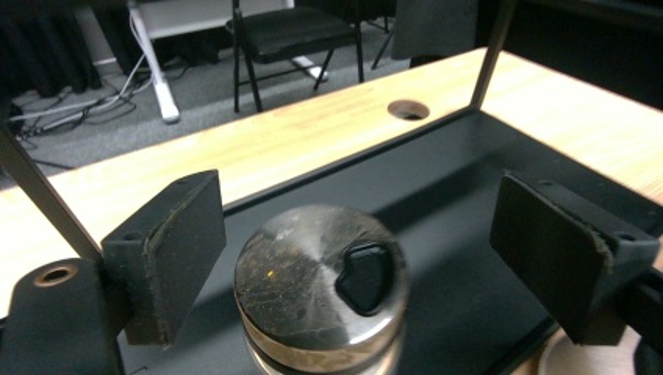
So how far away from us is the spot at pixel (x=157, y=121) in this picture? In cm, please. 159.5 centimetres.
which one closer to camera, the spot at pixel (x=175, y=39) or the shelf at (x=438, y=194)? The shelf at (x=438, y=194).
Depth to the spot at pixel (x=200, y=307), please. In cm, please. 18.9 centimetres.
Does the spot at pixel (x=44, y=200) lie beyond 10 centimetres of the camera? Yes.
